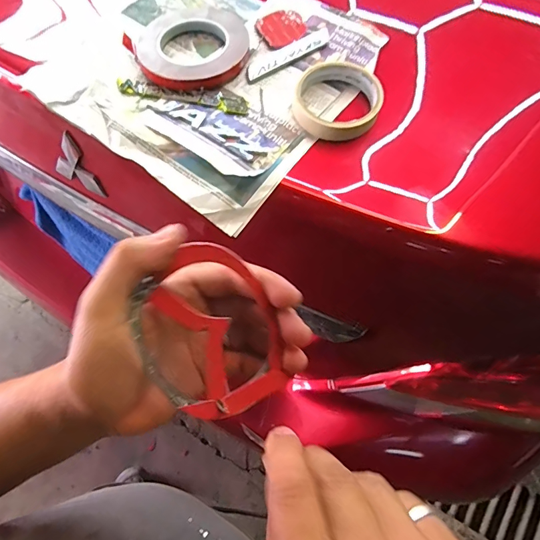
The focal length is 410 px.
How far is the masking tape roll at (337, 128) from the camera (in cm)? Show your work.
Opposite edges: (292, 101), (383, 101)
Physical size ≈ 9.3 cm
Size in pixels = 383 − 292 = 91 px
Distance from the camera = focal length × physical size / size in pixels = 410 × 9.3 / 91 = 41.9 cm
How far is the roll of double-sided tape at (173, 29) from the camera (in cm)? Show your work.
Opposite edges: (124, 45), (247, 29)
Physical size ≈ 13.9 cm
Size in pixels = √((247 − 124)² + (45 − 29)²) = 124 px
Distance from the camera = focal length × physical size / size in pixels = 410 × 13.9 / 124 = 46.0 cm
